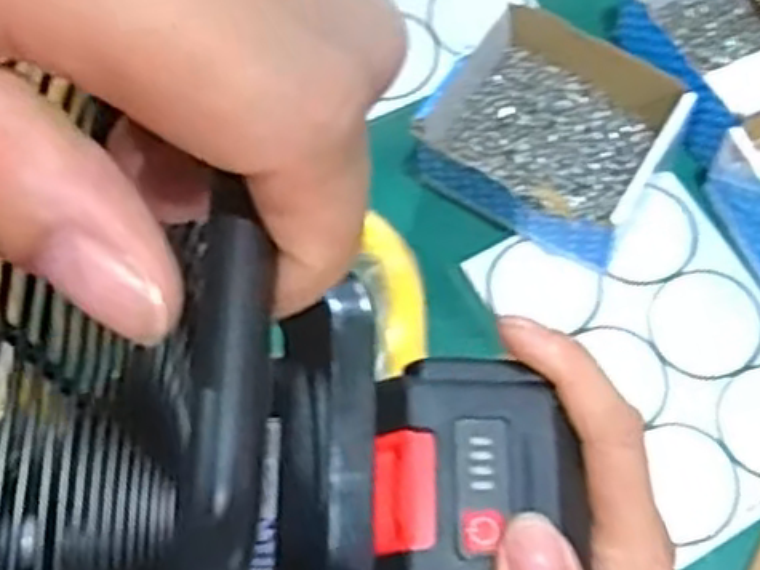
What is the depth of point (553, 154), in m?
0.572
